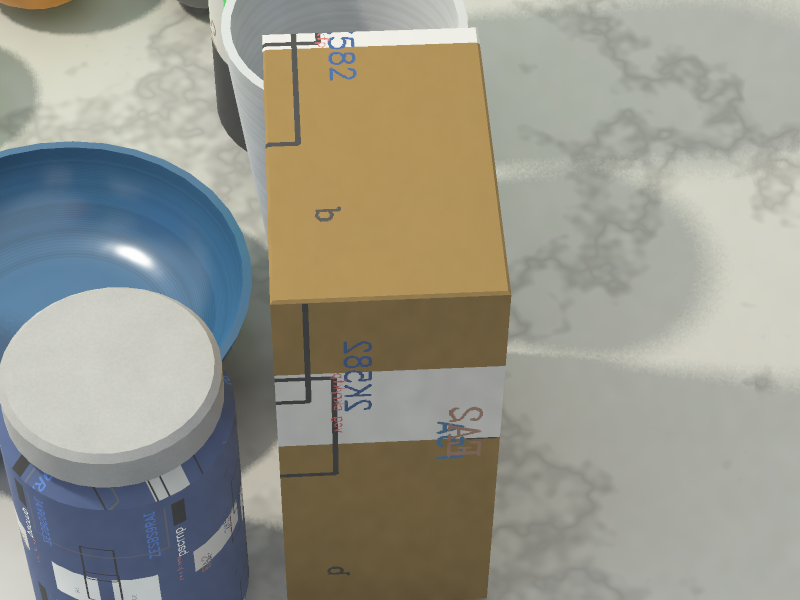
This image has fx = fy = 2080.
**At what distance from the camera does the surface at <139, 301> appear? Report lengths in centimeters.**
59.3 cm

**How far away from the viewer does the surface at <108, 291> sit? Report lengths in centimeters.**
59.5 cm

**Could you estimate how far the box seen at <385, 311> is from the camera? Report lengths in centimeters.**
54.9 cm

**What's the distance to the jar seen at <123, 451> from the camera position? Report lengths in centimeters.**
55.9 cm

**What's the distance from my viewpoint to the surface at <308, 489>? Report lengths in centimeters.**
61.0 cm

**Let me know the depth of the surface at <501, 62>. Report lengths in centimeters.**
82.1 cm

